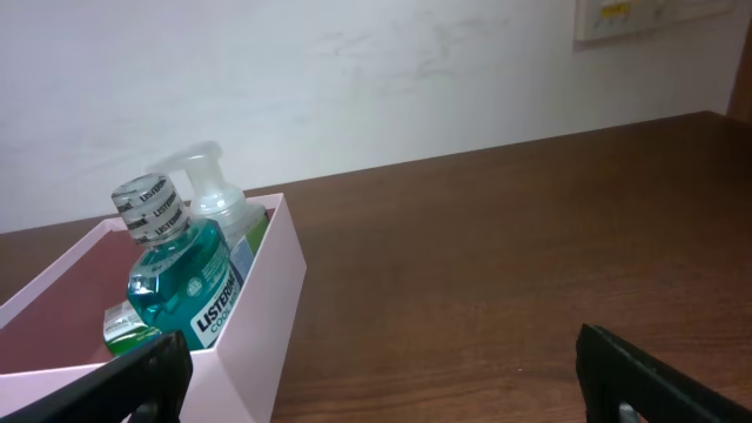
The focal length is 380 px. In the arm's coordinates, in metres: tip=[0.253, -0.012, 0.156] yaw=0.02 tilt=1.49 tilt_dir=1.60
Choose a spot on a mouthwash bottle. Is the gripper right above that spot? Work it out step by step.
Mouthwash bottle: pixel (176, 276)
Spot straight below the gripper: below the image
Offset right in the image ≈ -0.122 m
Offset up in the image ≈ 0.105 m
Image right, in the arm's axes = (cos(yaw), sin(yaw)) = (cos(0.02), sin(0.02)) = (1.000, 0.020)
Image up, in the arm's axes = (-sin(yaw), cos(yaw)) = (-0.020, 1.000)
Move = offset right × image right + offset up × image up = -0.122 × (1.000, 0.020) + 0.105 × (-0.020, 1.000) = (-0.124, 0.103) m
New position = tip + move = (0.253, -0.012) + (-0.124, 0.103) = (0.129, 0.091) m
Distance to move = √((-0.124)² + 0.103²) = 0.161 m
Lined up (within 0.02 m)? 0.161 ≥ 0.02, so no
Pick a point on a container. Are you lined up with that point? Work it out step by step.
Container: pixel (264, 307)
Spot straight below the gripper: below the image
Offset right in the image ≈ -0.103 m
Offset up in the image ≈ 0.151 m
Image right, in the arm's axes = (cos(yaw), sin(yaw)) = (cos(0.02), sin(0.02)) = (1.000, 0.020)
Image up, in the arm's axes = (-sin(yaw), cos(yaw)) = (-0.020, 1.000)
Move = offset right × image right + offset up × image up = -0.103 × (1.000, 0.020) + 0.151 × (-0.020, 1.000) = (-0.106, 0.149) m
New position = tip + move = (0.253, -0.012) + (-0.106, 0.149) = (0.147, 0.137) m
Distance to move = √((-0.106)² + 0.149²) = 0.183 m
Lined up (within 0.02 m)? 0.183 ≥ 0.02, so no
